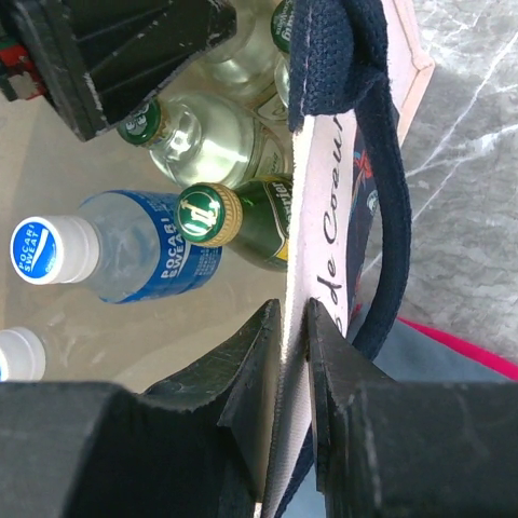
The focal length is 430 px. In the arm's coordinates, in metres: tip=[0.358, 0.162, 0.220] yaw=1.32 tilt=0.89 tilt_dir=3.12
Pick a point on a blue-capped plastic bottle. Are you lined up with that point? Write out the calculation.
Blue-capped plastic bottle: pixel (121, 247)
Going straight down, the gripper lands at: (373, 273)
Offset right in the image ≈ -0.099 m
Offset up in the image ≈ 0.022 m
Image right, in the arm's axes = (cos(yaw), sin(yaw)) = (cos(1.32), sin(1.32)) = (0.248, 0.969)
Image up, in the arm's axes = (-sin(yaw), cos(yaw)) = (-0.969, 0.248)
Move = offset right × image right + offset up × image up = -0.099 × (0.248, 0.969) + 0.022 × (-0.969, 0.248) = (-0.046, -0.090) m
Target = tip + move = (0.358, 0.162) + (-0.046, -0.090) = (0.312, 0.072) m
Length of the move = √((-0.046)² + (-0.090)²) = 0.101 m
Lined up (within 0.02 m)? 0.101 ≥ 0.02, so no
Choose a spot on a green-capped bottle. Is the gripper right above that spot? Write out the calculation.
Green-capped bottle: pixel (200, 137)
Going straight down, the gripper lands at: (373, 273)
Offset right in the image ≈ -0.078 m
Offset up in the image ≈ 0.083 m
Image right, in the arm's axes = (cos(yaw), sin(yaw)) = (cos(1.32), sin(1.32)) = (0.248, 0.969)
Image up, in the arm's axes = (-sin(yaw), cos(yaw)) = (-0.969, 0.248)
Move = offset right × image right + offset up × image up = -0.078 × (0.248, 0.969) + 0.083 × (-0.969, 0.248) = (-0.100, -0.055) m
Target = tip + move = (0.358, 0.162) + (-0.100, -0.055) = (0.258, 0.107) m
Length of the move = √((-0.100)² + (-0.055)²) = 0.114 m
Lined up (within 0.02 m)? 0.114 ≥ 0.02, so no
